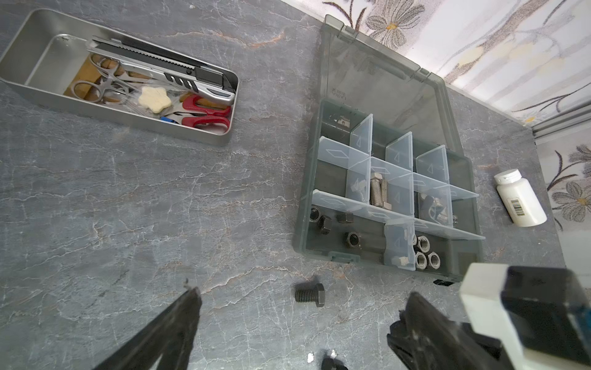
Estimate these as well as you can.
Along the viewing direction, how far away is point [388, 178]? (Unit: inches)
12.5 in

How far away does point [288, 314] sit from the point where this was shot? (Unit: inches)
9.4 in

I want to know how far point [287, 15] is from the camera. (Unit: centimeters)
35.2 cm

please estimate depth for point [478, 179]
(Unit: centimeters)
43.6 cm

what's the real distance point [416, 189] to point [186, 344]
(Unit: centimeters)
35.7 cm

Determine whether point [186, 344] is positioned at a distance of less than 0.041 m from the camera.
no

